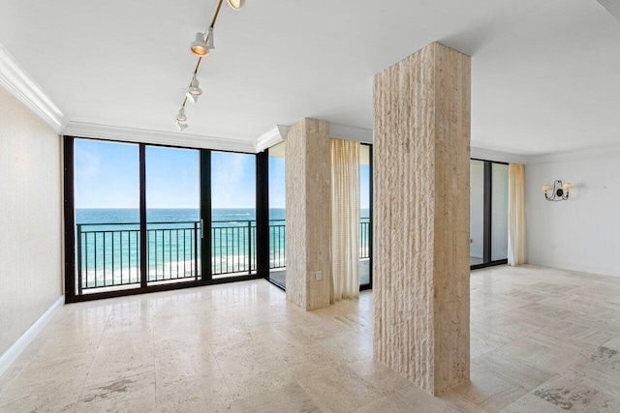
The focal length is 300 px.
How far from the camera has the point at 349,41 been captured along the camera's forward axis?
2041mm

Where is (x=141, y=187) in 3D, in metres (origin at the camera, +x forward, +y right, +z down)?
(4.53, -2.56, -0.30)

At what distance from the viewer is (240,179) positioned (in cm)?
566

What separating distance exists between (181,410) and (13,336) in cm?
190

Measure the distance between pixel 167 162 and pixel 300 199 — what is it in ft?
9.79

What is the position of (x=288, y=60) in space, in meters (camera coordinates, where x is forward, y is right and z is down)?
(2.31, -0.17, -1.14)

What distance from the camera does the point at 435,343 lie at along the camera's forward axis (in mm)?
2051

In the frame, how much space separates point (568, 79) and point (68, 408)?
471 centimetres

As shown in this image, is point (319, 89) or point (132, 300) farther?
point (132, 300)

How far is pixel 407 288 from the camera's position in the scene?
224 cm

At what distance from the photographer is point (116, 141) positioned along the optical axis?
4.40m

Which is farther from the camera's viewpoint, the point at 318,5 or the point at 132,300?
the point at 132,300

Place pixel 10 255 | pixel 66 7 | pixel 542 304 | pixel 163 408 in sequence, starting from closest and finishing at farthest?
pixel 66 7 → pixel 163 408 → pixel 10 255 → pixel 542 304

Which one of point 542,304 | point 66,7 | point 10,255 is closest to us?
point 66,7

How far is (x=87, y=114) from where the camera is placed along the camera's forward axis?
370cm

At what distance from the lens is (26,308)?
2.92 m

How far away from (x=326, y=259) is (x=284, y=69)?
2.46 metres

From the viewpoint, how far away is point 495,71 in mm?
2504

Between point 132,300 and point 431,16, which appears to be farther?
point 132,300

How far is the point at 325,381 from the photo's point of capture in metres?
2.29

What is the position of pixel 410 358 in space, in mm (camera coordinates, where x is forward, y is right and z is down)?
(2244, 758, 1150)

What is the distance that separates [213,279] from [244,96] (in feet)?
10.9

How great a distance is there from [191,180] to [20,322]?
2.95m
